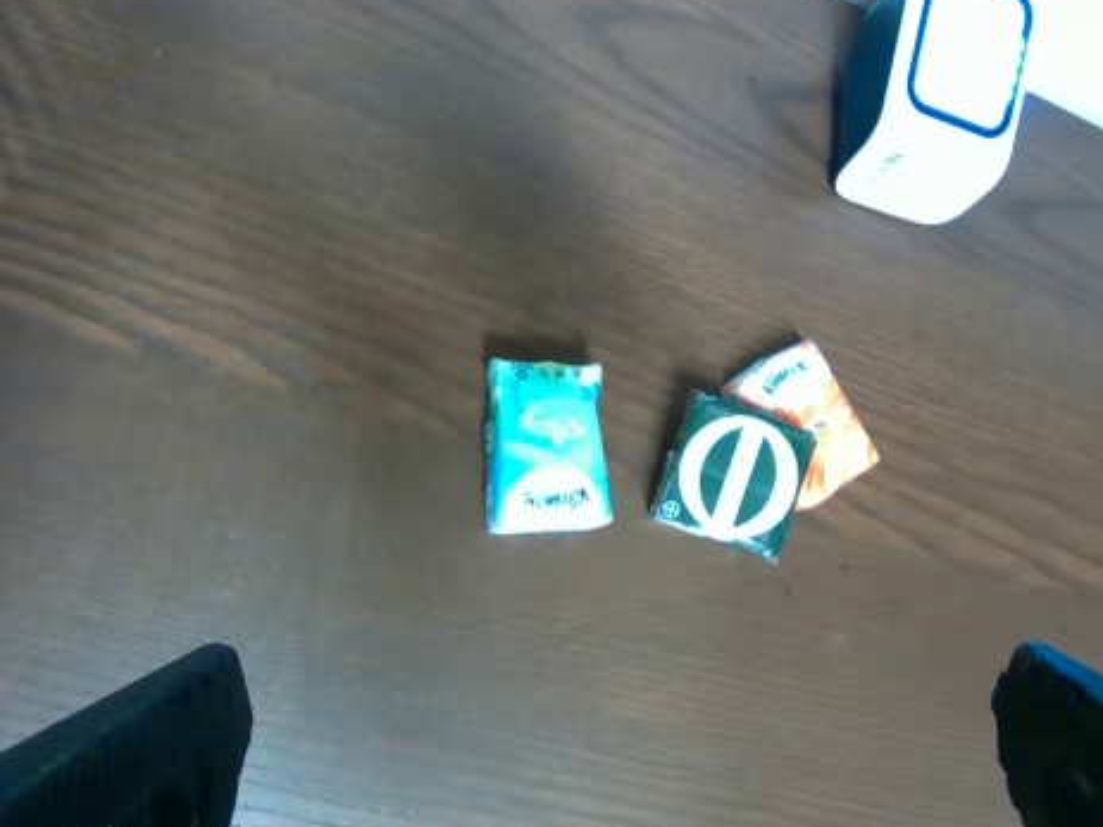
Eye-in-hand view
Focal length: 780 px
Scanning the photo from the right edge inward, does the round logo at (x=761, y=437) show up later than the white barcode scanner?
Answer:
yes
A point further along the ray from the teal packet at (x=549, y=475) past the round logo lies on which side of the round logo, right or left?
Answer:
right
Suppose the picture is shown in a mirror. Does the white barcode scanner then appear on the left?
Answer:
yes
